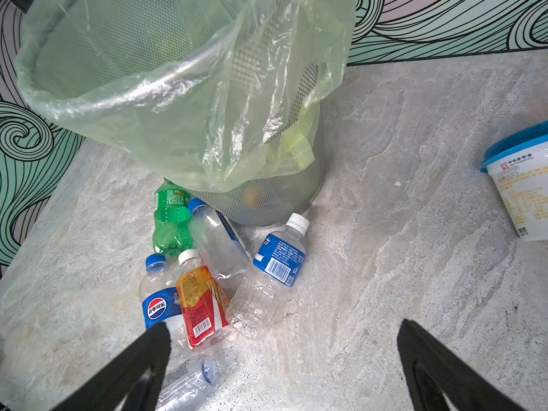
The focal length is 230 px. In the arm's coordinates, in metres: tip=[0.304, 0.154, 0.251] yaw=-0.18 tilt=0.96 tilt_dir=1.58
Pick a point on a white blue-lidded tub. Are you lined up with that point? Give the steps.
White blue-lidded tub: pixel (537, 164)
Spot straight below the gripper: (328, 328)
Offset right in the picture ~ 0.246 m
Offset up in the picture ~ 0.147 m
Picture right, in the arm's axes = (cos(yaw), sin(yaw)) = (cos(-0.18), sin(-0.18)) = (0.984, -0.179)
Picture up, in the arm's axes = (-sin(yaw), cos(yaw)) = (0.179, 0.984)
Move = offset right * picture right + offset up * picture up = 0.246 * (0.984, -0.179) + 0.147 * (0.179, 0.984) = (0.268, 0.101) m
Goal = tip + move = (0.304, 0.154) + (0.268, 0.101) = (0.572, 0.255) m
Length of the move = sqrt(0.268**2 + 0.101**2) = 0.286 m
Lined up (within 0.02 m)? 0.286 >= 0.02, so no
